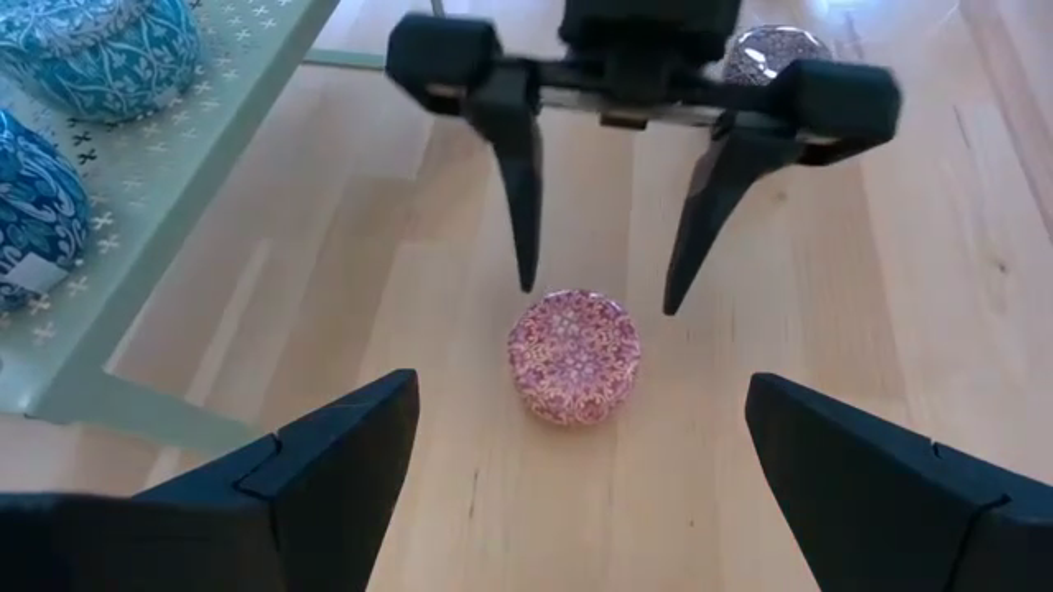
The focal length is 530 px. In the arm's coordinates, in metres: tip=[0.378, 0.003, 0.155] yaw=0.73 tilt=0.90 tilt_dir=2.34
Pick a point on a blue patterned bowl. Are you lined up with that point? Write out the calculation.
Blue patterned bowl: at (101, 56)
Where the gripper would land if it went straight down: (573, 523)
Error right in the picture ≈ -0.147 m
Error up in the picture ≈ 0.114 m
Picture right, in the arm's axes = (cos(yaw), sin(yaw)) = (cos(0.73), sin(0.73)) = (0.745, 0.667)
Picture up, in the arm's axes = (-sin(yaw), cos(yaw)) = (-0.667, 0.745)
Move = error right · picture right + error up · picture up = -0.147 · (0.745, 0.667) + 0.114 · (-0.667, 0.745) = (-0.186, -0.013) m
Goal = tip + move = (0.378, 0.003) + (-0.186, -0.013) = (0.192, -0.010) m
Length of the move = √((-0.186)² + (-0.013)²) = 0.186 m
Lined up (within 0.02 m)? 0.186 ≥ 0.02, so no
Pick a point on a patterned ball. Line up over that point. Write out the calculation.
Patterned ball: at (571, 337)
Where the gripper would land if it went straight down: (573, 523)
Error right in the picture ≈ 0.002 m
Error up in the picture ≈ 0.074 m
Picture right, in the arm's axes = (cos(yaw), sin(yaw)) = (cos(0.73), sin(0.73)) = (0.745, 0.667)
Picture up, in the arm's axes = (-sin(yaw), cos(yaw)) = (-0.667, 0.745)
Move = error right · picture right + error up · picture up = 0.002 · (0.745, 0.667) + 0.074 · (-0.667, 0.745) = (-0.048, 0.056) m
Goal = tip + move = (0.378, 0.003) + (-0.048, 0.056) = (0.330, 0.059) m
Length of the move = √((-0.048)² + 0.056²) = 0.074 m
Lined up to begin with (within 0.02 m)? 0.074 ≥ 0.02, so no
